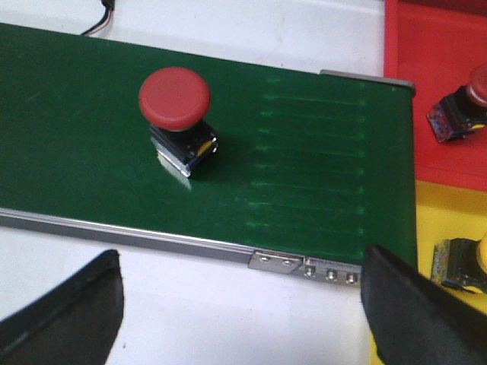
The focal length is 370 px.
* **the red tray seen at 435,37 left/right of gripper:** Right.
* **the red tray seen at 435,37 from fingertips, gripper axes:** 8.1 inches to the right / 2.6 inches up / 13.4 inches forward.
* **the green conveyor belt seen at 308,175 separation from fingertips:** 6.5 inches.
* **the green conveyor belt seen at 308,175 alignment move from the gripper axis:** 1.8 inches to the right / 1.0 inches down.
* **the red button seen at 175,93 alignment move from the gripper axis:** 1.6 inches to the left / 1.6 inches up.
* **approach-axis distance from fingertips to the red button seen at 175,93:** 4.3 inches.
